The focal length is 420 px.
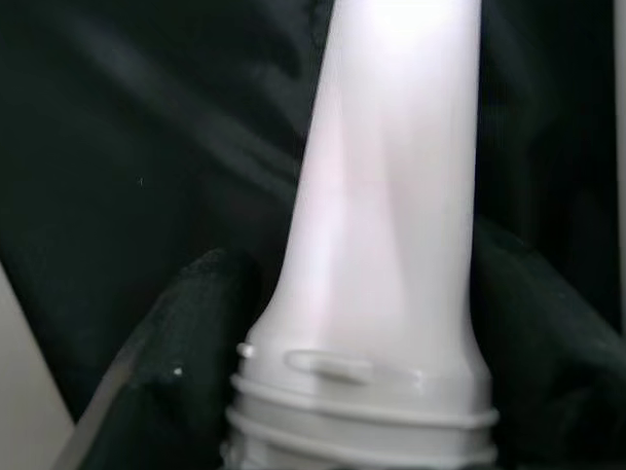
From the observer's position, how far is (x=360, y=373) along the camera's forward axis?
6.3cm

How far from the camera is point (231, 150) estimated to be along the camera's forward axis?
0.365 feet

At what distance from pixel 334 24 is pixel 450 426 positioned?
76 millimetres

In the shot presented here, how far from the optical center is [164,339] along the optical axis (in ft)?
0.195

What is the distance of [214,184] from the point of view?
0.111m

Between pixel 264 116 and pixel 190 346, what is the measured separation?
70 mm

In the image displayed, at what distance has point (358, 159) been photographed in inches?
2.94

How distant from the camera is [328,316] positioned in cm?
6.8

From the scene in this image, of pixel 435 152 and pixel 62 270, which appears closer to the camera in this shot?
pixel 435 152

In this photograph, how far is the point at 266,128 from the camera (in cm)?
11.1

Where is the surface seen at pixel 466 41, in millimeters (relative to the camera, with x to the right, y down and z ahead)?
(30, -38, 80)

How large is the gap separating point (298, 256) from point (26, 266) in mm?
88

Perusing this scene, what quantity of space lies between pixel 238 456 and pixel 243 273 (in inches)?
1.18

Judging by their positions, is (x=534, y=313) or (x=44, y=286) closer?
(x=534, y=313)

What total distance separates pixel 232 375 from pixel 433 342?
1.28 inches

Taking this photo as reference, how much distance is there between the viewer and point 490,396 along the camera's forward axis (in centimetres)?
6.7

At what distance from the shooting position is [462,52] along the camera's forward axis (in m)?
0.079

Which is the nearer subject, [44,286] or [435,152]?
[435,152]

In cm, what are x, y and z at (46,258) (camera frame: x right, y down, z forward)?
(-7.4, 0.7, 11.5)

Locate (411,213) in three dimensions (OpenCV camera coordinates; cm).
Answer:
(1.7, -0.4, 7.2)

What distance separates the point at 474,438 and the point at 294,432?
27 mm
